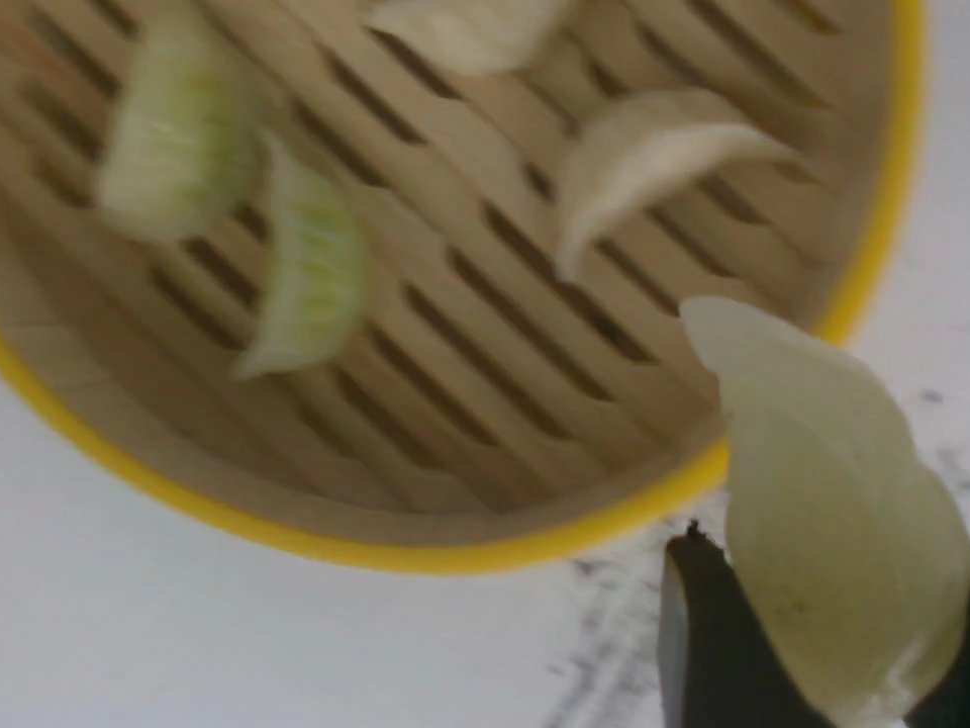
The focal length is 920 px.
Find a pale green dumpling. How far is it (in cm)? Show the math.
Position in the image: (178, 173)
Endpoints: (115, 112), (257, 148)
Span in the image = sqrt((257 - 115)^2 + (148 - 112)^2) = 146 px
Physical span ≈ 3.3 cm
Distance from the camera = focal length * physical span / span in the image = 920 * 3.3 / 146 = 20.8 cm
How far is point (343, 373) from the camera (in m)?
0.235
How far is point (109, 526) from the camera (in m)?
0.269
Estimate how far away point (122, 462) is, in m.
0.219
